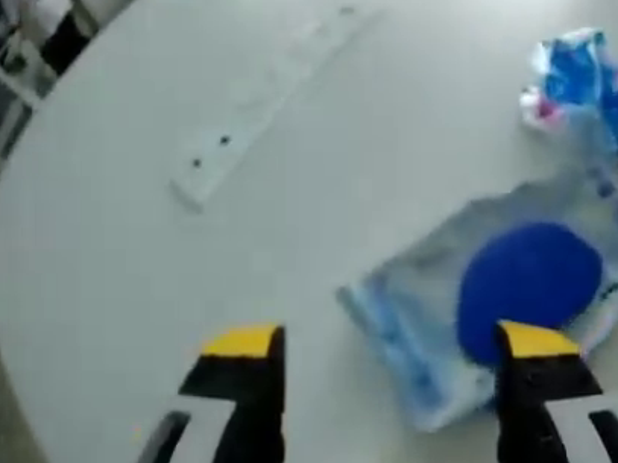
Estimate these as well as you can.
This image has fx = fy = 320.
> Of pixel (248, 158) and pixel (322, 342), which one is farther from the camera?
pixel (248, 158)
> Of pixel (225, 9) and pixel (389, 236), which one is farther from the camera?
pixel (225, 9)
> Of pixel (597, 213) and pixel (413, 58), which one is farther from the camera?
pixel (413, 58)
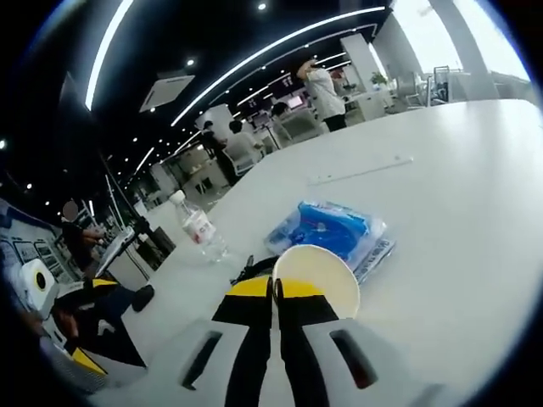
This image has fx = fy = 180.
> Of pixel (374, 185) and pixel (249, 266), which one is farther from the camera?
pixel (374, 185)
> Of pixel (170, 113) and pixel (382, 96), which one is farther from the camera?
pixel (170, 113)
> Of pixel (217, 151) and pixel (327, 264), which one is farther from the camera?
pixel (217, 151)
